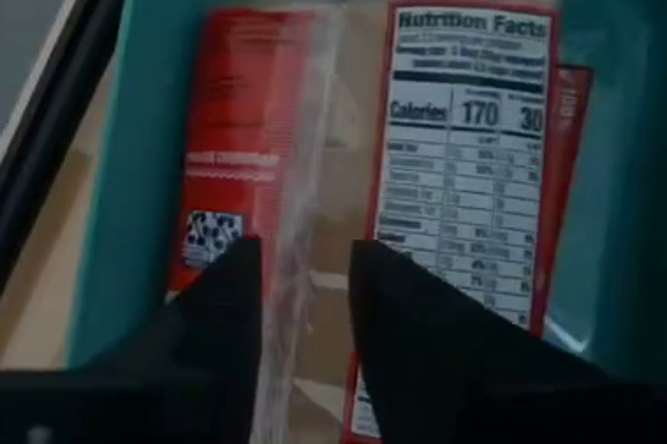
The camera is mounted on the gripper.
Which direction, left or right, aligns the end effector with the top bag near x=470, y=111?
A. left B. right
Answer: B
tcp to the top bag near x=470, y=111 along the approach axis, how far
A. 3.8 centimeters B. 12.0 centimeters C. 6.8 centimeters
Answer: C
